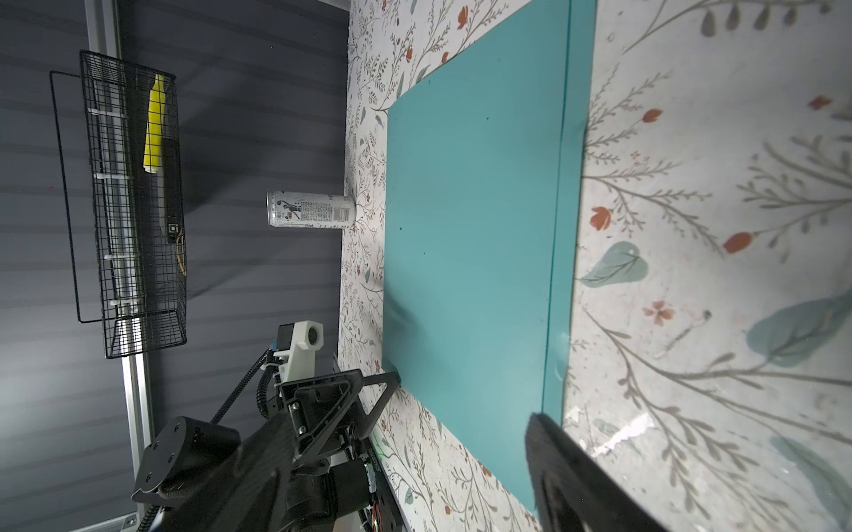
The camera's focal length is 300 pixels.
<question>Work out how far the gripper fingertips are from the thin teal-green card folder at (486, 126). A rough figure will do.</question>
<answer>209 mm.</answer>
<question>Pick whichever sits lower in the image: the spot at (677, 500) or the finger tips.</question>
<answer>The spot at (677, 500).</answer>
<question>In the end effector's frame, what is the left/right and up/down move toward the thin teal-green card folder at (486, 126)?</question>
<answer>Right by 62 mm; up by 70 mm.</answer>
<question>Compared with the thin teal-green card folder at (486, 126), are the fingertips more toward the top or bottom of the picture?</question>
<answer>Bottom.</answer>
